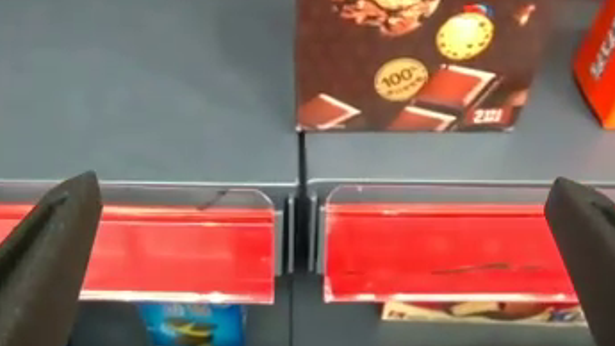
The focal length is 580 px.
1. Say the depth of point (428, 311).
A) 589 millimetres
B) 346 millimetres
A)
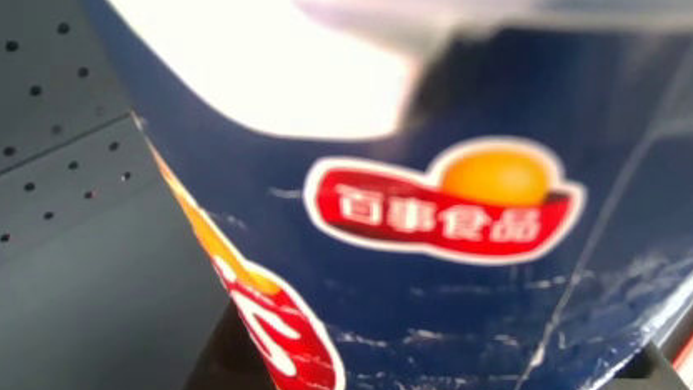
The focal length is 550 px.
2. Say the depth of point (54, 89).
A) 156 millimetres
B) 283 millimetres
B)
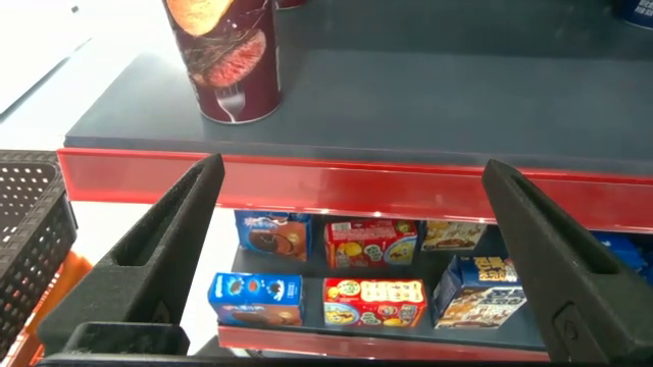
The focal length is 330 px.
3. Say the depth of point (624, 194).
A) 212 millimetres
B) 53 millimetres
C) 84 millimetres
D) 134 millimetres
A)
